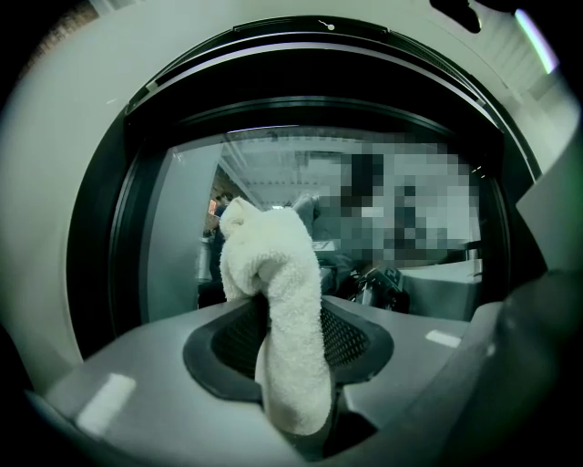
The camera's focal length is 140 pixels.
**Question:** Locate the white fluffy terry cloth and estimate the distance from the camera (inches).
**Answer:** (273, 292), 3.4 inches

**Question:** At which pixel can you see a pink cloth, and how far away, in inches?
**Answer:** I can't answer that: there isn't a pink cloth in the photo.

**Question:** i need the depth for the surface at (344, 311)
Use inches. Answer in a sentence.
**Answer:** The range from the camera to the surface at (344, 311) is 2.9 inches.

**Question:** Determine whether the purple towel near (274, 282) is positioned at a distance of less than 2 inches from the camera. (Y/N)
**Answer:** This image doesn't seem to have a purple towel in it.

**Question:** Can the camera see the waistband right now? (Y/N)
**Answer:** N.

